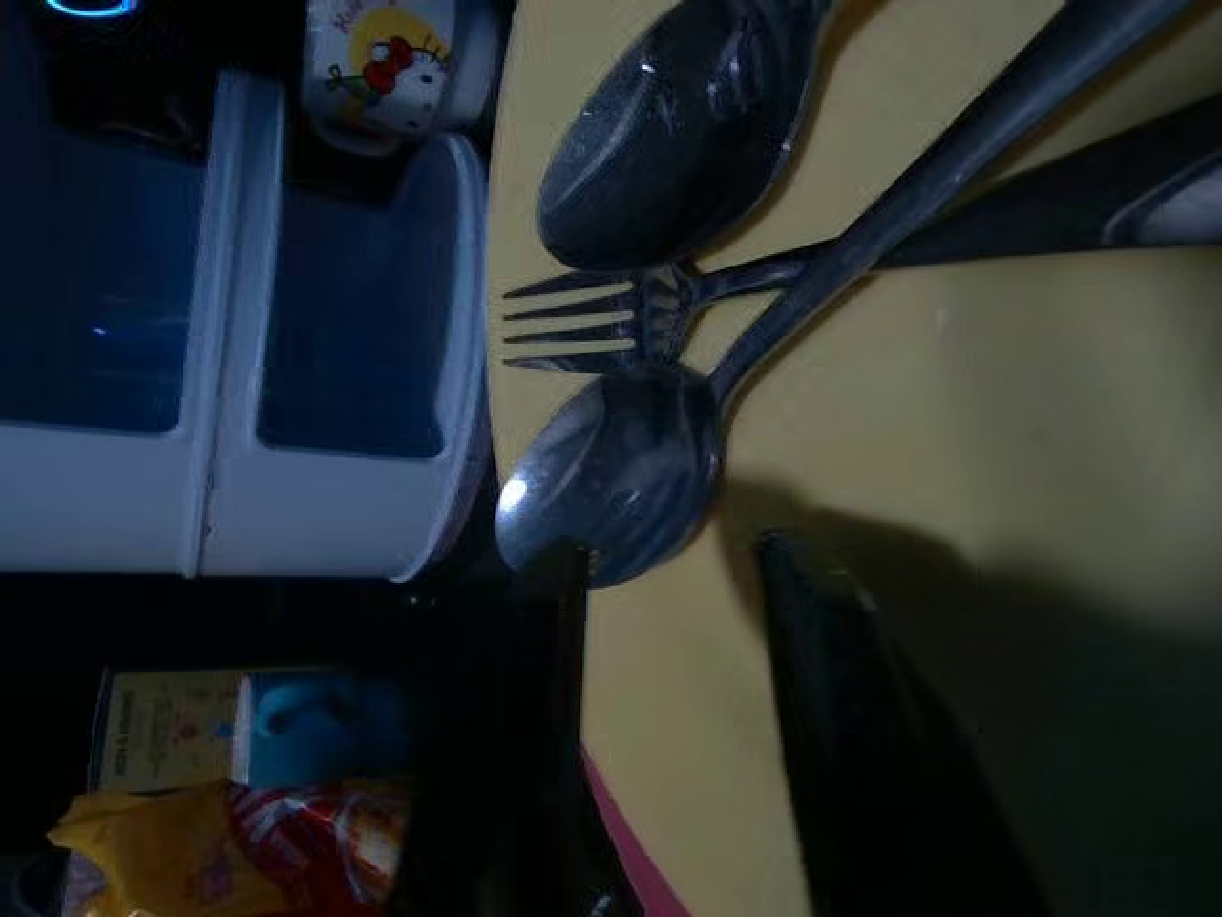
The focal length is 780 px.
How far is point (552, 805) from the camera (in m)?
0.070
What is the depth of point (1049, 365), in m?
0.085
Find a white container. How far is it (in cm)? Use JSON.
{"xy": [172, 444], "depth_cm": 29.6}
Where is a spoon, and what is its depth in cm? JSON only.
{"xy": [680, 138], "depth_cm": 12.5}
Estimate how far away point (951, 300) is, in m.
0.095
